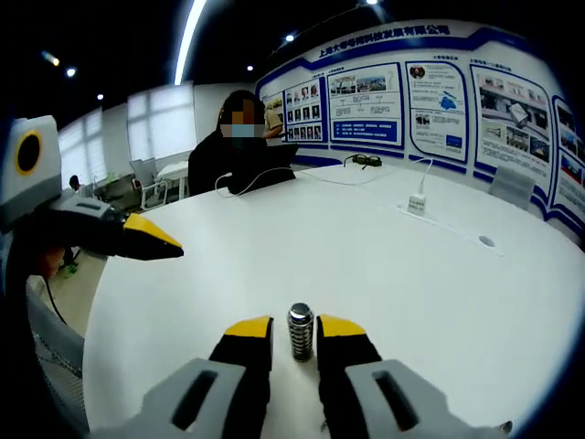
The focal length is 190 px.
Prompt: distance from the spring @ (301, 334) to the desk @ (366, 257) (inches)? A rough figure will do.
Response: 6 inches.

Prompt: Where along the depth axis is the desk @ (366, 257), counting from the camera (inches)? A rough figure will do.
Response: 9 inches.

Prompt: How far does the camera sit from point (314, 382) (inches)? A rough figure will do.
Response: 4 inches.

